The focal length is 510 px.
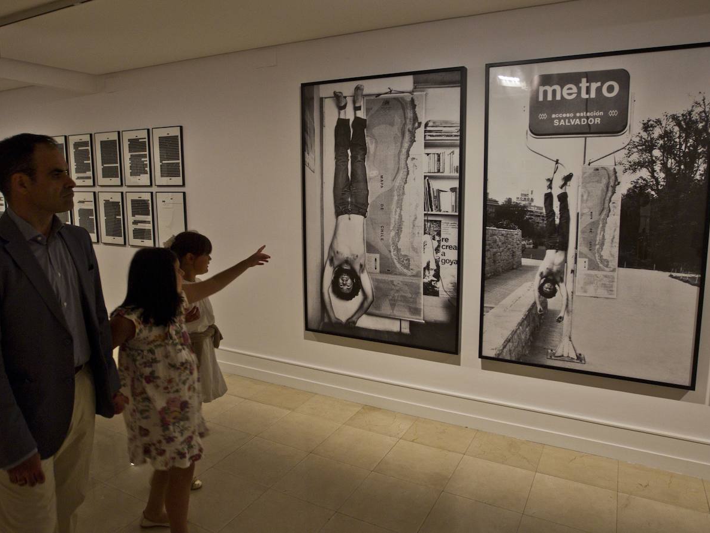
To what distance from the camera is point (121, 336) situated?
1965 millimetres

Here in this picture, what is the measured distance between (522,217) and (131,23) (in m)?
2.86

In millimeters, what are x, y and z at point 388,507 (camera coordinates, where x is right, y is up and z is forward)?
(175, -1266, 2710)

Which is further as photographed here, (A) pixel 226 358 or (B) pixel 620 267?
(A) pixel 226 358

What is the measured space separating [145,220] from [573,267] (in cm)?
383

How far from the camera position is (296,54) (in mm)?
3907

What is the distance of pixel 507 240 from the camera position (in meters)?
3.28

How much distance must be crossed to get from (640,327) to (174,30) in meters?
3.56

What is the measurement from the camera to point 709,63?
2.70m

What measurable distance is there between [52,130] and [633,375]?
231 inches

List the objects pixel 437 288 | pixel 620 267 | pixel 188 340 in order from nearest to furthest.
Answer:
1. pixel 188 340
2. pixel 620 267
3. pixel 437 288

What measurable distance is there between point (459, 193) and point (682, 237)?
126 cm

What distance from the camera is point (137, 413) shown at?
2058mm

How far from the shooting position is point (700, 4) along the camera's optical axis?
8.92 ft

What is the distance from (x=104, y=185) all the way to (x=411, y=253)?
3.42m

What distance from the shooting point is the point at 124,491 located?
2796mm

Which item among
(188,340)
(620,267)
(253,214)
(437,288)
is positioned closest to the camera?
(188,340)

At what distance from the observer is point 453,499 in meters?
2.79

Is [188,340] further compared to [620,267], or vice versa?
[620,267]

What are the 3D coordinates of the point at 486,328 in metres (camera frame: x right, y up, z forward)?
(0.87, -0.41, 3.43)

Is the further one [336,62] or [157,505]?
[336,62]

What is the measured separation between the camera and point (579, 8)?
2970 millimetres

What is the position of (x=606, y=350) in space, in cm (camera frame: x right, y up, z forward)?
(149, -50, 310)
